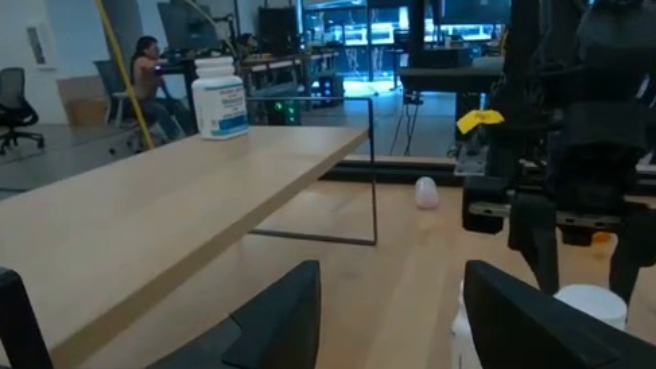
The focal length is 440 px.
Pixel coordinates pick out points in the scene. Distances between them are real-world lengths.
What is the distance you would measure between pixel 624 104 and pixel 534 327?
11.10 inches

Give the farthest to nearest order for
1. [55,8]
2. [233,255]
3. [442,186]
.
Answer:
[55,8], [442,186], [233,255]

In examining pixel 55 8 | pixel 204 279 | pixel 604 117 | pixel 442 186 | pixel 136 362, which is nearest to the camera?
pixel 604 117

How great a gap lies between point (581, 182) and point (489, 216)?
0.237 ft

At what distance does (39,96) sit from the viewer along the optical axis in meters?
5.06

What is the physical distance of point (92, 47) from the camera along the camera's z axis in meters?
5.14

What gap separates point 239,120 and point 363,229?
0.22m

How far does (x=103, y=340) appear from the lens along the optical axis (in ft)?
0.56

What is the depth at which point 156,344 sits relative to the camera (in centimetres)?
38.2

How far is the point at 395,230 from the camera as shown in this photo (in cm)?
57.2

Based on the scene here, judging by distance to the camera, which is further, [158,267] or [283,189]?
[283,189]

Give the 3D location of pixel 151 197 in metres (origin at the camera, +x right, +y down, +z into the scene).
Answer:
(-0.120, 0.009, 0.305)

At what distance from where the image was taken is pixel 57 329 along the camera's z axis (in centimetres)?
16.1

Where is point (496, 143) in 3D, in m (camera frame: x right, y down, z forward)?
(0.280, -0.068, 0.712)

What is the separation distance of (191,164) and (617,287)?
0.34 m

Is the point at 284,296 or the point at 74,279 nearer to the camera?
the point at 284,296

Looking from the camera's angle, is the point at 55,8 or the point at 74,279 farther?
the point at 55,8

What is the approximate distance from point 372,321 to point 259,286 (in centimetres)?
13.6

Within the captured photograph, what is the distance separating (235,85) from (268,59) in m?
3.65

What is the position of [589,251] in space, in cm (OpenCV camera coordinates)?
(30.1, 7.6, 47.9)

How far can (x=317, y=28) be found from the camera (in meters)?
4.08

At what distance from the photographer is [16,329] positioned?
0.456 feet

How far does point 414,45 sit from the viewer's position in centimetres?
135.6
